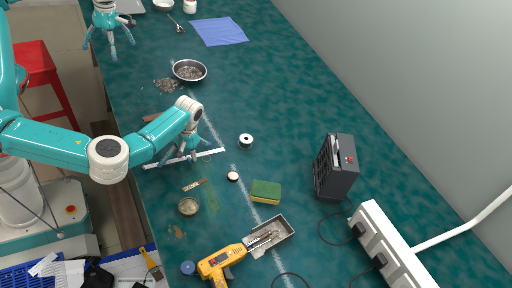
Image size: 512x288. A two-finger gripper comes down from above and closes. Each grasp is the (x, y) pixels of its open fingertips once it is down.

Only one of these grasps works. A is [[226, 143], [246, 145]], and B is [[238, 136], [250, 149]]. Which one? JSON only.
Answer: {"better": "B", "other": "finger_hits_object"}

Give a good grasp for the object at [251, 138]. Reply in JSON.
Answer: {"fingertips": [[235, 140], [255, 145]]}

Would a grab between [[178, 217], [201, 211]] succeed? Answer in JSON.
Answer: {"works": true}

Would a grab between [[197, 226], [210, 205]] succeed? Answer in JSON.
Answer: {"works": false, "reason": "misses"}

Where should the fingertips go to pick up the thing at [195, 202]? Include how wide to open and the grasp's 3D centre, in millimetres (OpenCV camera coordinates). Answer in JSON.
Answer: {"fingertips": [[174, 207], [202, 209]], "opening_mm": 83, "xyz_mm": [-204, 196, 1141]}

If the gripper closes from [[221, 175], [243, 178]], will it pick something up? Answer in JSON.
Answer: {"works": true}

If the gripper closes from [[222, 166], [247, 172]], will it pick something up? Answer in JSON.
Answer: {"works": false, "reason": "slips"}

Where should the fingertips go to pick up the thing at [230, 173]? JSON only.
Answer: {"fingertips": [[223, 174], [242, 178]]}

